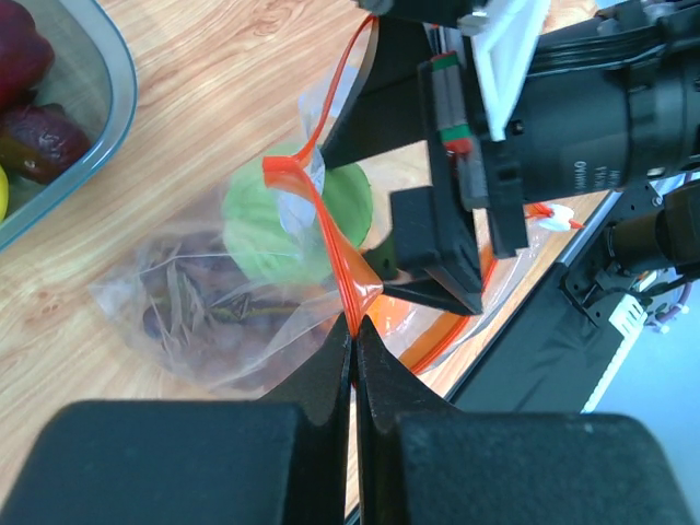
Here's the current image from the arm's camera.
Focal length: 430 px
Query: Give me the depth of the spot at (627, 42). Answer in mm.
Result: roughly 120 millimetres
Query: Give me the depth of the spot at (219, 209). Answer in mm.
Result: roughly 342 millimetres
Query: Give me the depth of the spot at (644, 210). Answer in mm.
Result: roughly 508 millimetres
